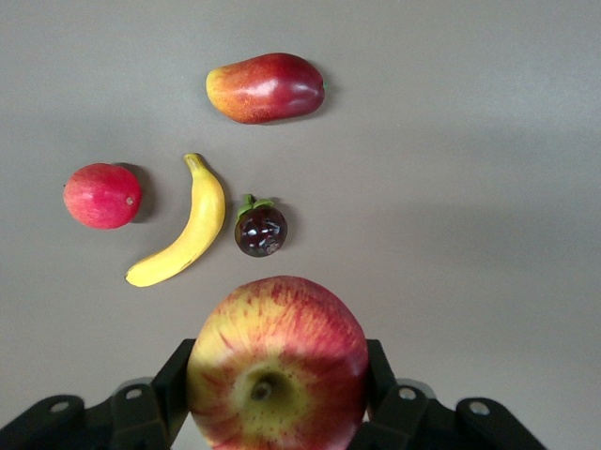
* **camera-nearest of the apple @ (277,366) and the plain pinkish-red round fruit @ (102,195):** The apple
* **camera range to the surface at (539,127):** 380 millimeters
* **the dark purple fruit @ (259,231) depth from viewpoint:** 401 millimeters
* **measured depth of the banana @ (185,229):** 433 millimeters
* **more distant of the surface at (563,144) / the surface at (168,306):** The surface at (168,306)
